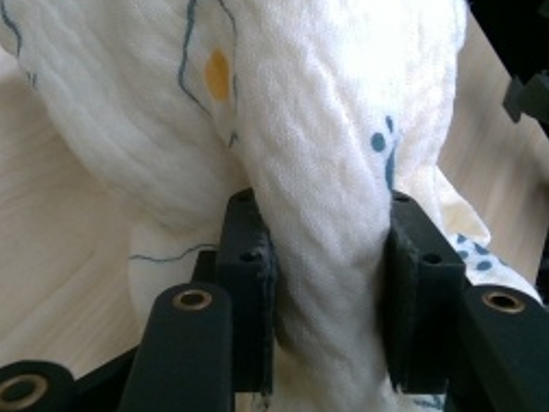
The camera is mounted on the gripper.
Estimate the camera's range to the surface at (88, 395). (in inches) Approximately 2.5 inches
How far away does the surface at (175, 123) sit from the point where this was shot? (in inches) Approximately 3.9 inches
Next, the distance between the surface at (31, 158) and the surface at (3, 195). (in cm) Approximately 1.5 centimeters
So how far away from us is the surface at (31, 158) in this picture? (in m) Approximately 0.148 meters
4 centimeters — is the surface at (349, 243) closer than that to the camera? No
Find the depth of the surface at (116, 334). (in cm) Approximately 15.2 centimeters
